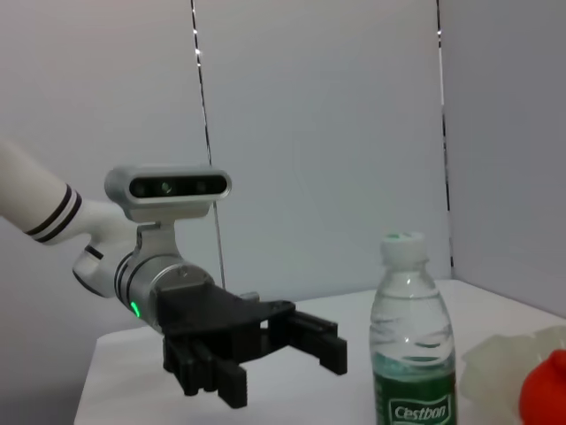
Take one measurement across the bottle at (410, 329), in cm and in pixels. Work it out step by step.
Actual size ≈ 5.8 cm
Edges: (370, 331), (451, 328)
Apparent size = √((451 - 370)² + (331 - 328)²) = 81 px
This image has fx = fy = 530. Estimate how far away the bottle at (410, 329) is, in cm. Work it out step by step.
Depth = focal length × actual size / apparent size = 530 × 5.8 / 81 = 38.0 cm
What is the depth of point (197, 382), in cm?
32.1
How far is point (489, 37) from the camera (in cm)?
81.0
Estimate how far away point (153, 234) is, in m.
0.457
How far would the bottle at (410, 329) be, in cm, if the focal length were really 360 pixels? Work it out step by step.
Depth = focal length × actual size / apparent size = 360 × 5.8 / 81 = 25.8 cm
